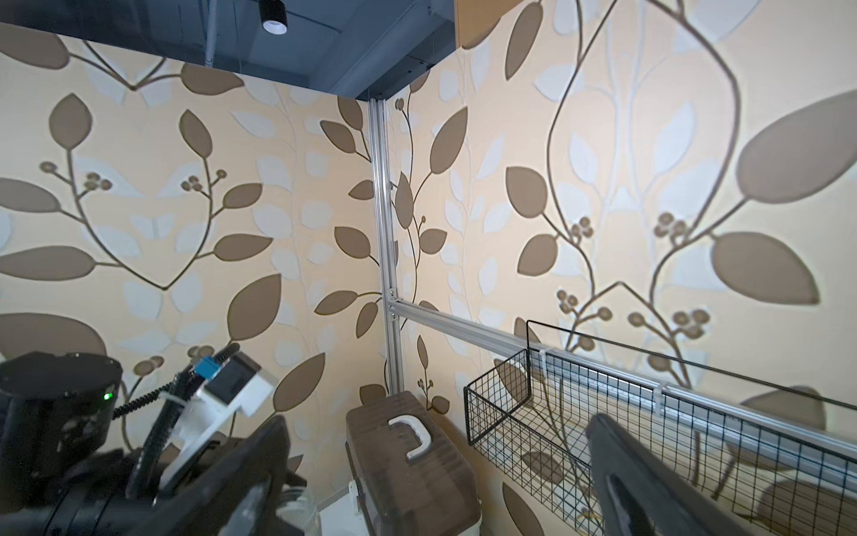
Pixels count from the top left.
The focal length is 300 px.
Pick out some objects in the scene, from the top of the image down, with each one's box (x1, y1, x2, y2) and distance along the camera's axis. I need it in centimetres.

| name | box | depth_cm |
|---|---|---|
| black wire basket | [464, 336, 857, 536] | 53.0 |
| brown plastic storage box | [346, 392, 480, 536] | 52.7 |

